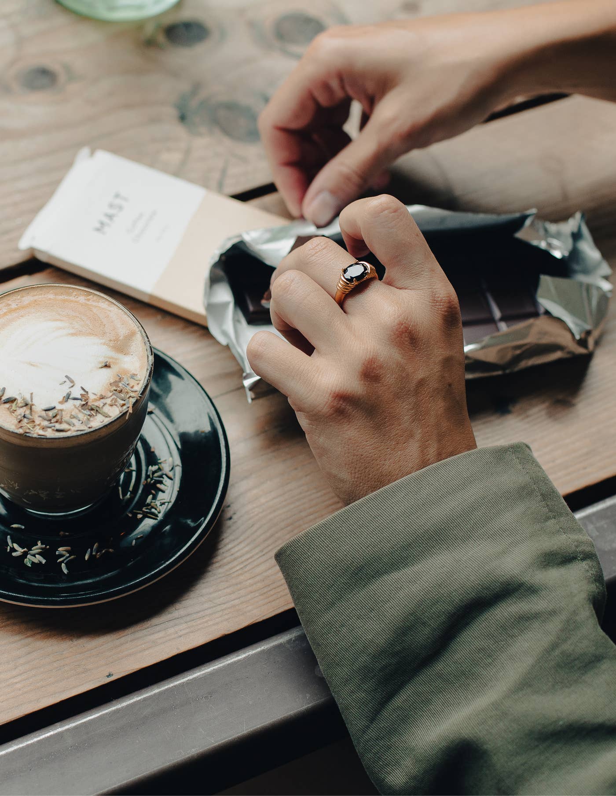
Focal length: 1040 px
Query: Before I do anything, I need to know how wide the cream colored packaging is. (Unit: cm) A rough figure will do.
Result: 6
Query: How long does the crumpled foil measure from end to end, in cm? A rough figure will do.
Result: 18
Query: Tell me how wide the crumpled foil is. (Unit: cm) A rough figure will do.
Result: 7
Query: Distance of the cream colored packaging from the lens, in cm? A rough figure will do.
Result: 49
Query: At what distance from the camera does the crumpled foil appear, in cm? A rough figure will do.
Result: 45
